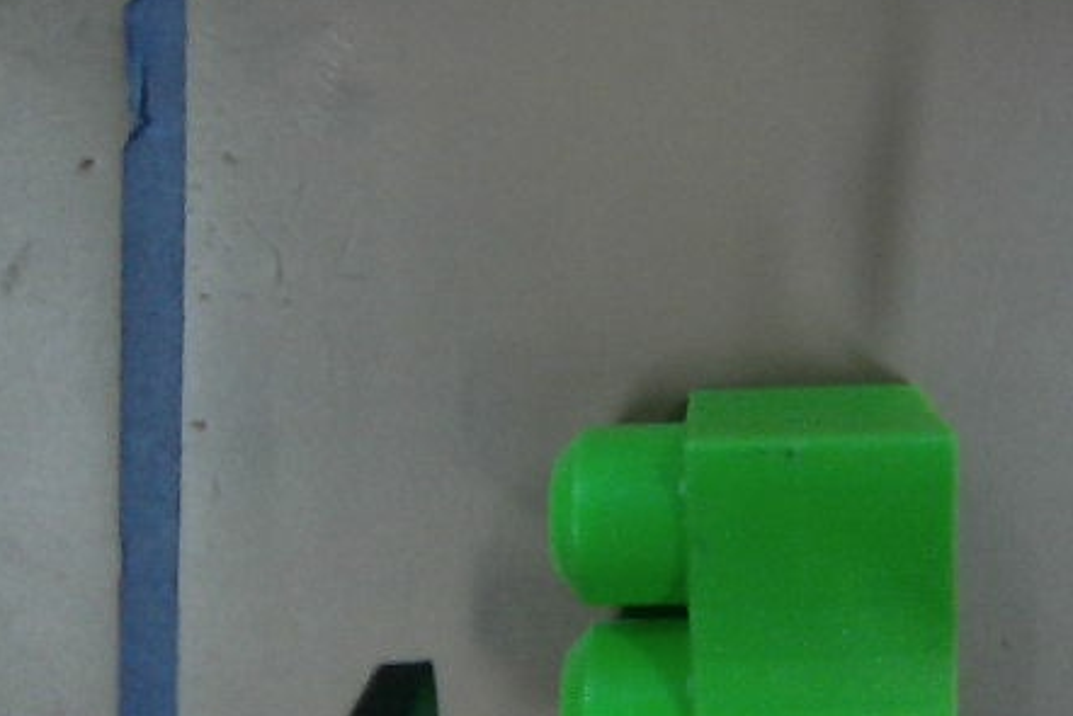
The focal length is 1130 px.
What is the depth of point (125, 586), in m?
0.19
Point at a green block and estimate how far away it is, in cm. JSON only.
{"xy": [792, 513], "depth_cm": 15.6}
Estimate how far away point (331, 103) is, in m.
0.18
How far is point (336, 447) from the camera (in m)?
0.19
